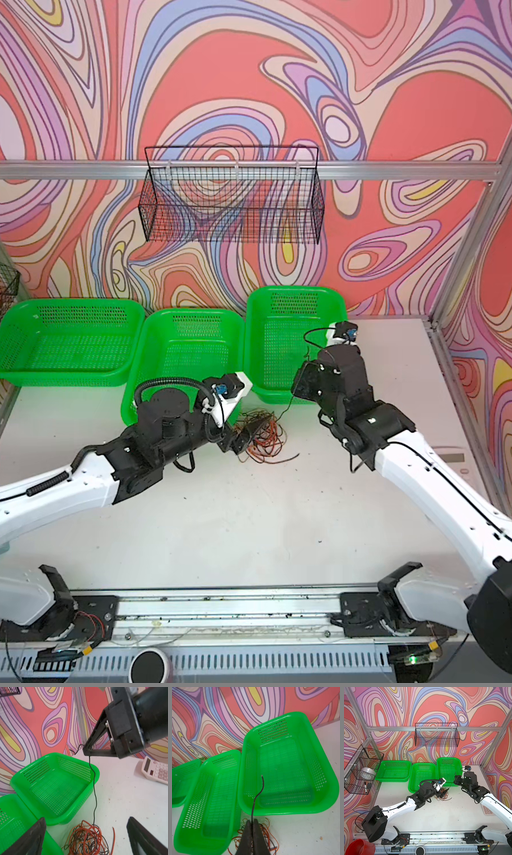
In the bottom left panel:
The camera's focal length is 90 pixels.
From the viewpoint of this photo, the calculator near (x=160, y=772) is forty centimetres away.
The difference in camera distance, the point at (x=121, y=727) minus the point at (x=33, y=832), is two centimetres.
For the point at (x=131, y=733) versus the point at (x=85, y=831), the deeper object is the point at (x=85, y=831).
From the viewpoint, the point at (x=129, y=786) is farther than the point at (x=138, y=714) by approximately thirty-one centimetres.
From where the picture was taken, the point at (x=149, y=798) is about thirty-six centimetres away.
